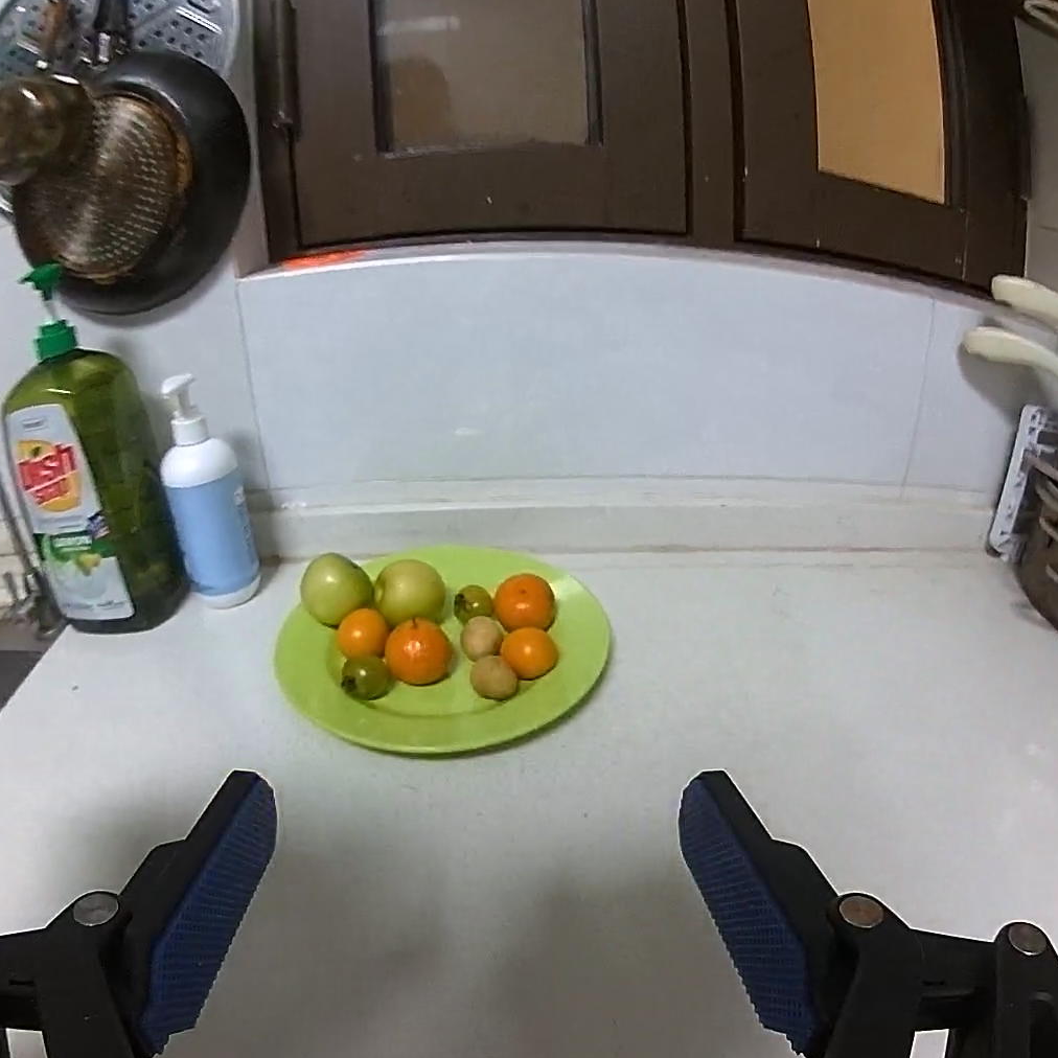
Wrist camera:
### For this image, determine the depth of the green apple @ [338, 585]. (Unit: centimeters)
42.8 centimeters

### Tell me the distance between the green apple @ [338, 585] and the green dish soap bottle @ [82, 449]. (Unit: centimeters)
21.4 centimeters

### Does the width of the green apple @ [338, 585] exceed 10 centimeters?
No

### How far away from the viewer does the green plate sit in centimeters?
37.1 centimeters

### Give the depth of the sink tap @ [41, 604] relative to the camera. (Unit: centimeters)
48.9 centimeters

